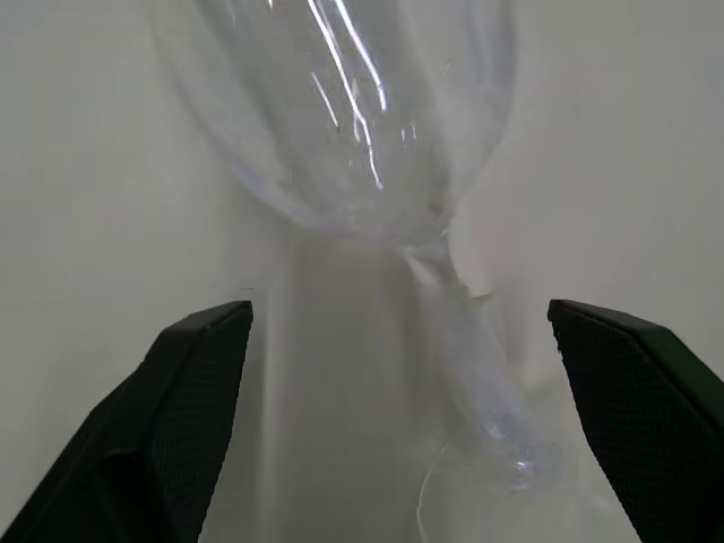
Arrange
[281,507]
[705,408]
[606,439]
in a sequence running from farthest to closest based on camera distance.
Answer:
[281,507] → [606,439] → [705,408]

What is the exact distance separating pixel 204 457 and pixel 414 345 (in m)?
0.062

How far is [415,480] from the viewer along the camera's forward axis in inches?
4.48

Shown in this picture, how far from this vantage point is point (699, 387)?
0.062 metres

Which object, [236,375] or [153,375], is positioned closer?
[153,375]

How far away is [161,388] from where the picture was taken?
0.204 feet

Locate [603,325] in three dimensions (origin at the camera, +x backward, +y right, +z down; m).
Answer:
(-0.079, 0.044, 0.010)

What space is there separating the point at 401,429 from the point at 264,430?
0.035 m

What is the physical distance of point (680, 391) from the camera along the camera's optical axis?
63mm

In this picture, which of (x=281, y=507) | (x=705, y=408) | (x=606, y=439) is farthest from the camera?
(x=281, y=507)

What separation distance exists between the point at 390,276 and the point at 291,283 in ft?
0.087

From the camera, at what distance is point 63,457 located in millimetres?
57

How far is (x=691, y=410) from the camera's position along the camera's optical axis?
61mm

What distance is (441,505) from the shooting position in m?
0.112

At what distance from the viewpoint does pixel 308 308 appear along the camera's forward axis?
11.9 cm

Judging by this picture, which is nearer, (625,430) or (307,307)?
(625,430)

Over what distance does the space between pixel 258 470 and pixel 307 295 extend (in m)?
0.045

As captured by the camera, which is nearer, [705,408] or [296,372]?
[705,408]

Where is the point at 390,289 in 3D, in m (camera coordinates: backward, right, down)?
(-0.120, 0.009, 0.005)

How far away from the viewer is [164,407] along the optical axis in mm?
61

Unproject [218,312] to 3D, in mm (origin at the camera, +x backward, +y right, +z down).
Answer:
(-88, -27, 8)
